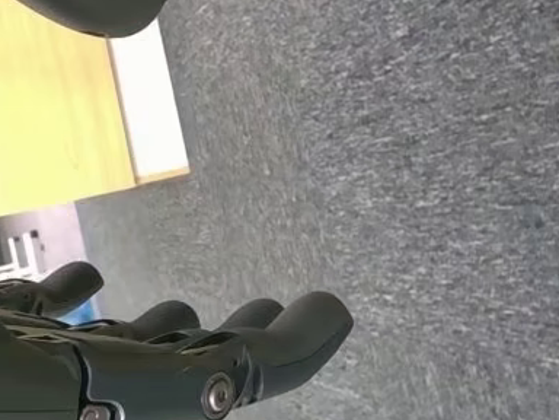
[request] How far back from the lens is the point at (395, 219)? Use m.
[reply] roughly 1.094 meters
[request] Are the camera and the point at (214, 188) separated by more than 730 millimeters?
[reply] yes
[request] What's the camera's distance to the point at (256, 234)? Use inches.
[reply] roughly 58.7 inches
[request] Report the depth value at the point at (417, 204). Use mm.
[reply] roughly 1042 millimeters
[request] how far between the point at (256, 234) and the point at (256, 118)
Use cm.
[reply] roughly 27.6 centimeters
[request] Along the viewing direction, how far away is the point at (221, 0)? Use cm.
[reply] roughly 141.7 centimeters
